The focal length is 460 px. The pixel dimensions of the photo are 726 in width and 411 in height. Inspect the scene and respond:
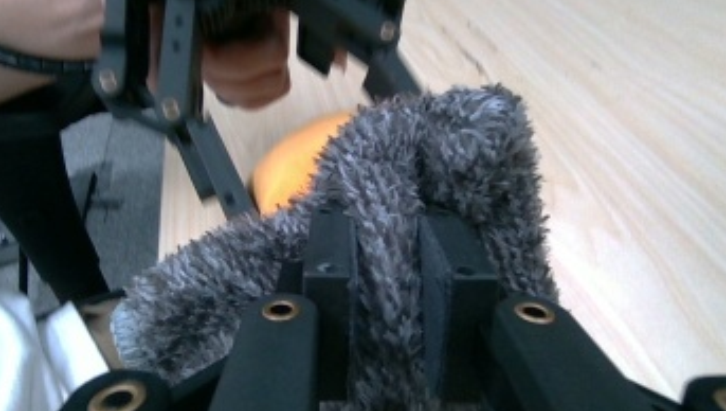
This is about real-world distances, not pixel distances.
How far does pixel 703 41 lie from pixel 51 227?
23.73 inches

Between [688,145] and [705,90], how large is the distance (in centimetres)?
6.5

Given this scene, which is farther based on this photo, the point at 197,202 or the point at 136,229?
the point at 136,229

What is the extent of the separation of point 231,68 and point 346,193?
0.122 meters

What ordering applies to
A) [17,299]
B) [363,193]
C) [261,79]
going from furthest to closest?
1. [17,299]
2. [261,79]
3. [363,193]

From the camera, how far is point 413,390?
0.089 metres

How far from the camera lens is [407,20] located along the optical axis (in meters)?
0.454

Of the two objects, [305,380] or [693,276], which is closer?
[305,380]

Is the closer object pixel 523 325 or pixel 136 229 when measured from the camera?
pixel 523 325

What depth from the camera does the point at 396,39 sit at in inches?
6.93

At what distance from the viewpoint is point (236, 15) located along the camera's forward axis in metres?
0.181

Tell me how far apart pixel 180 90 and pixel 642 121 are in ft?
0.985

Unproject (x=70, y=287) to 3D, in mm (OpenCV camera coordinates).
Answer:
(-330, 92, 496)

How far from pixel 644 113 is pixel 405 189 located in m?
0.298

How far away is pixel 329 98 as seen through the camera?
378 mm

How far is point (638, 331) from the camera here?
0.222 meters

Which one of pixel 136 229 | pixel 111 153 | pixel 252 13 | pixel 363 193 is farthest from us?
pixel 111 153

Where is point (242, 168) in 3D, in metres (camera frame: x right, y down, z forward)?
(-0.088, -0.027, 0.329)

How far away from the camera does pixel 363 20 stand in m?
0.171

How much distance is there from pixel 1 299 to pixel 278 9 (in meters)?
0.316

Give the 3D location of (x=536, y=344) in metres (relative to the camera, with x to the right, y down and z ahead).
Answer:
(0.024, 0.019, 0.064)

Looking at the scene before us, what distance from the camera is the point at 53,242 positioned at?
1.483 feet

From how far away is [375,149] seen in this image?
10.2 cm
